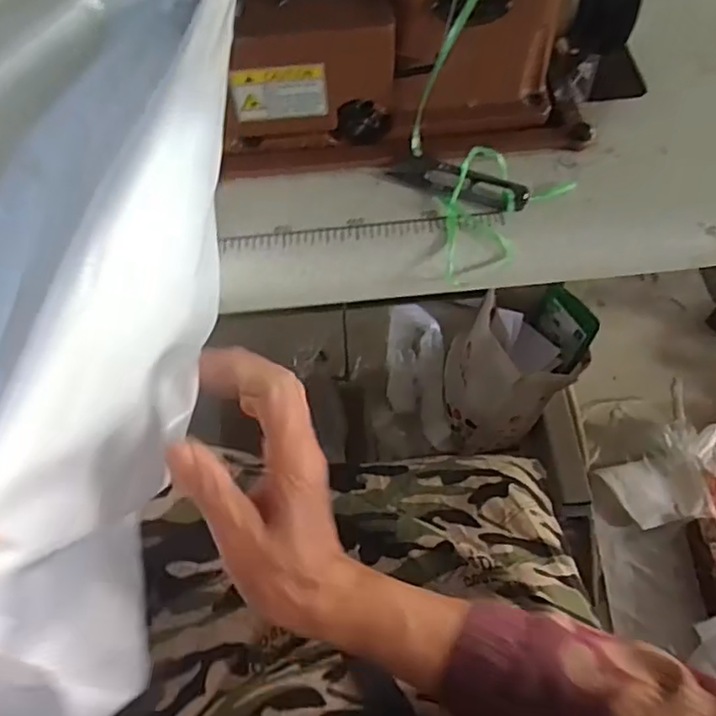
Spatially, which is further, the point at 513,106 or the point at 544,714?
the point at 513,106

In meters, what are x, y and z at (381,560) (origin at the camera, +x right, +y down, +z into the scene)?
(0.020, 0.170, 0.520)

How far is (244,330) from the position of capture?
1.16 meters

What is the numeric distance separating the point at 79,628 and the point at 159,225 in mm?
204

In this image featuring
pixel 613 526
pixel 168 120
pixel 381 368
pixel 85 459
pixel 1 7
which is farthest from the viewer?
pixel 381 368

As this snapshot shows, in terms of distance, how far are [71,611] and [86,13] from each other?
369 millimetres

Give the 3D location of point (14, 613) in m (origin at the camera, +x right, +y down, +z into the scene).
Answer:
(-0.160, 0.119, 0.290)

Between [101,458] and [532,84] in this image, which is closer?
[101,458]

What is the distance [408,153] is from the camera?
1.495 ft

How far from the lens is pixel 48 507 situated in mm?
275

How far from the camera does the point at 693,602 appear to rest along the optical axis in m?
0.97

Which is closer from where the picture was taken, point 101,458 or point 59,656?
point 59,656

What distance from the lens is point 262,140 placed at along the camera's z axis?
1.502 feet

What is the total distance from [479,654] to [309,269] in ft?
0.85

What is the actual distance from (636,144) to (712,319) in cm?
87.7

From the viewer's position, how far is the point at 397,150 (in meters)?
0.46

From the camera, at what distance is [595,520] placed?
1.01 meters

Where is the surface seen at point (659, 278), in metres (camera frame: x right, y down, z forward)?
(0.619, -0.163, 1.275)

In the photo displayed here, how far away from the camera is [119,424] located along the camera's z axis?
1.020ft

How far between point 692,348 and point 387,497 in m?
0.90

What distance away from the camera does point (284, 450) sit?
304 millimetres

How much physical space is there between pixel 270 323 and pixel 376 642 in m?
0.89

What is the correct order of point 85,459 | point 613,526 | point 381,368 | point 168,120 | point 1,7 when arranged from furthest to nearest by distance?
1. point 381,368
2. point 613,526
3. point 1,7
4. point 168,120
5. point 85,459
